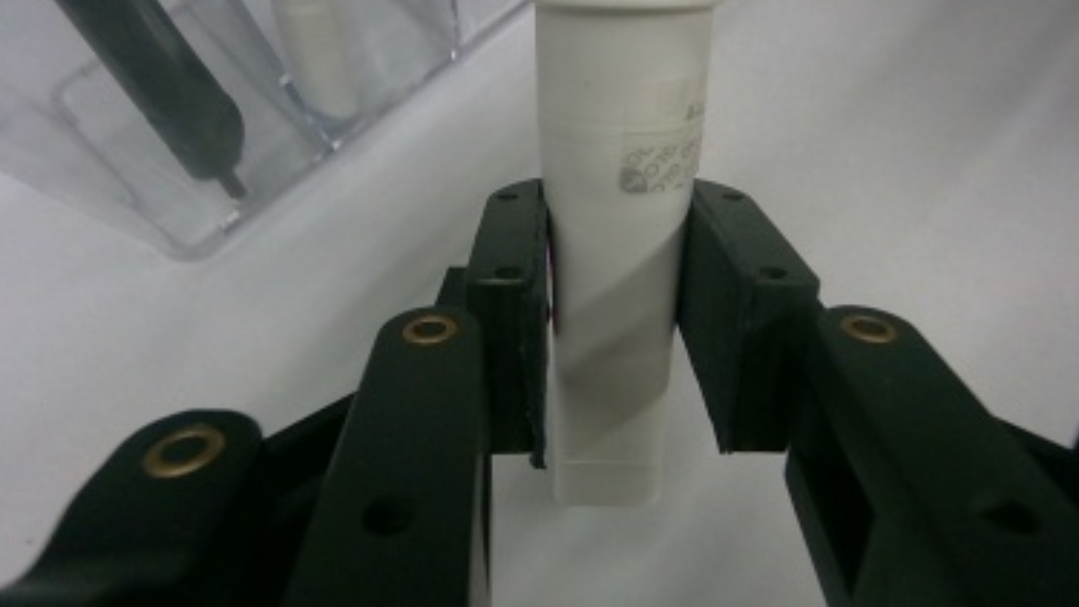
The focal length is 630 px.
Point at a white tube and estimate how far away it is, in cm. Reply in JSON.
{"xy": [300, 10], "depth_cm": 10.8}
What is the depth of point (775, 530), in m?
0.140
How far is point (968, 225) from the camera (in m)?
0.163
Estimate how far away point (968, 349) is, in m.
0.155
